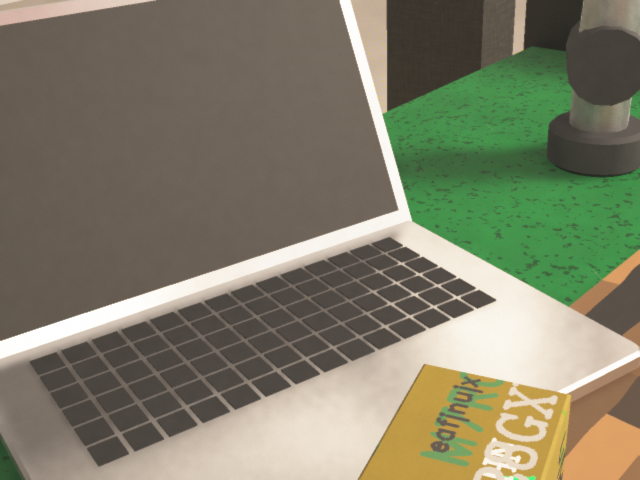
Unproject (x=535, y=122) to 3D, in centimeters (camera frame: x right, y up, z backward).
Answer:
(21.5, 11.7, -89.3)

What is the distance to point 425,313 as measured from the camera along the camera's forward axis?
553 millimetres

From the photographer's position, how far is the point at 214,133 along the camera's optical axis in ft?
1.980

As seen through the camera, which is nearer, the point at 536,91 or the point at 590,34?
the point at 590,34

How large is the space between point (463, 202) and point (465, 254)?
0.118 meters

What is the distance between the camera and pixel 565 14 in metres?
1.101

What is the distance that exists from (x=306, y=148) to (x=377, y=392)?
0.706ft

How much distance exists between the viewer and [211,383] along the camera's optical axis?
497 millimetres

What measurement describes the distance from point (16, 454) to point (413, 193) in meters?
0.406

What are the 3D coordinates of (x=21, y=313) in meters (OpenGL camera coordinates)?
(-0.178, -0.044, -0.536)

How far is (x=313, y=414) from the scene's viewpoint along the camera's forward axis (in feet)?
1.542

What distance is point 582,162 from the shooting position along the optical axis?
761mm

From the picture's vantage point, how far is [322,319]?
55.2 cm

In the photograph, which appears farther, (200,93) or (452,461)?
(200,93)

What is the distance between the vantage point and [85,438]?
45.8 centimetres

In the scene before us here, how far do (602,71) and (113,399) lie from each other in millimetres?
474
